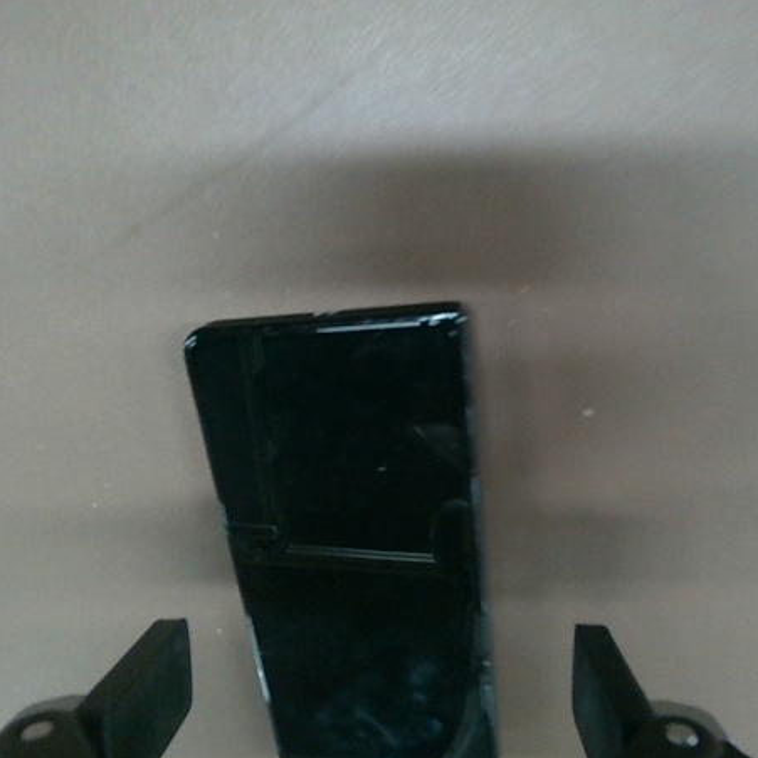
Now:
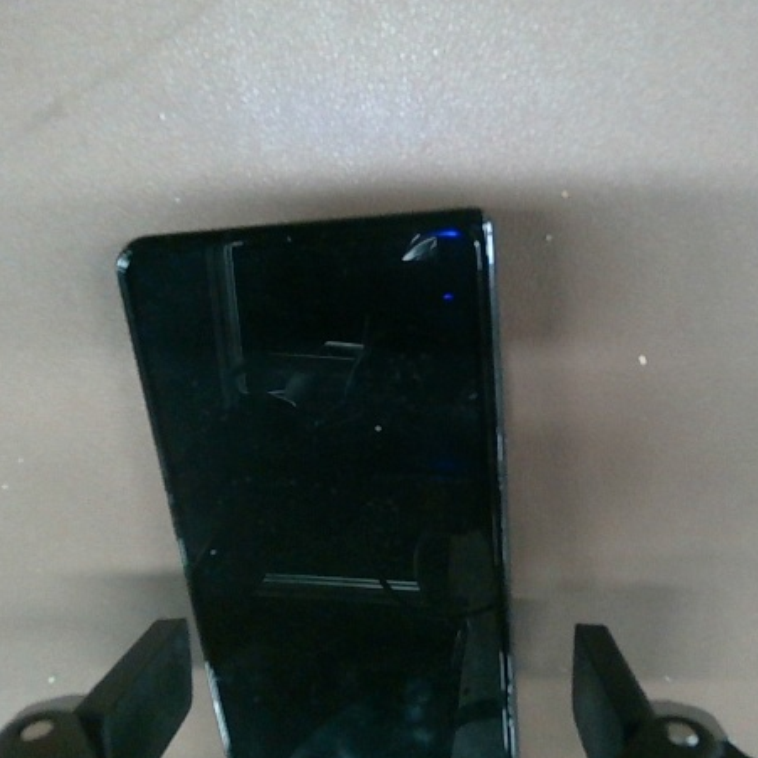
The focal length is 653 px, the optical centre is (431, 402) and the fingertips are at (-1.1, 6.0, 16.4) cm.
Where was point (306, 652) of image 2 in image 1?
[331, 628]
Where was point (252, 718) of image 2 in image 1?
[287, 682]
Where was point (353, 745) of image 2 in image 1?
[366, 703]
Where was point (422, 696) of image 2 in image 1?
[422, 667]
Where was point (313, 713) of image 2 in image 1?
[334, 679]
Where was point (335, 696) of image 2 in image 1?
[351, 666]
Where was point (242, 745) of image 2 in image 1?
[280, 701]
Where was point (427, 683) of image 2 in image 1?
[427, 657]
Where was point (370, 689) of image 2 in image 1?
[379, 660]
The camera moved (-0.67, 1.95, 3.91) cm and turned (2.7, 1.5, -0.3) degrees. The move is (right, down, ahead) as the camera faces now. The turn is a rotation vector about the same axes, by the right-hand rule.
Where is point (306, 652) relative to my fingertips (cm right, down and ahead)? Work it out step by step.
In image 1: (331, 628)
Lens distortion: small, but there's too little parallax to triangulate reliably
Depth by eye ≈ 14.7 cm
Right of the camera = (x - centre x) × depth / focal length = (306 - 431) × 14.7 / 653 = -2.8 cm
Down from the camera = (y - centre y) × depth / focal length = (652 - 402) × 14.7 / 653 = 5.6 cm
From the fingertips = (right, down, depth) - fingertips = (-2.8, 5.6, 14.7) - (-1.1, 6.0, 16.4) = (-1.7, -0.4, -1.7) cm
Would closing now pinch that exact spot? yes
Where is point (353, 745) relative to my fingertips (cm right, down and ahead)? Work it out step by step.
In image 1: (366, 703)
Lens distortion: small
Without the rotation = (366, 703) rotated by (-2.7, -1.5, 0.3) degrees = (345, 742)
Disparity in x = 345 - 353 = -8 px, too small to triangulate
Depth by eye ≈ 15.5 cm
Right of the camera = (x - centre x) × depth / focal length = (353 - 431) × 15.5 / 653 = -1.9 cm
Down from the camera = (y - centre y) × depth / focal length = (745 - 402) × 15.5 / 653 = 8.1 cm
From the fingertips = (right, down, depth) - fingertips = (-1.9, 8.1, 15.5) - (-1.1, 6.0, 16.4) = (-0.8, 2.1, -0.9) cm
Would closing now pinch that exact spot? no
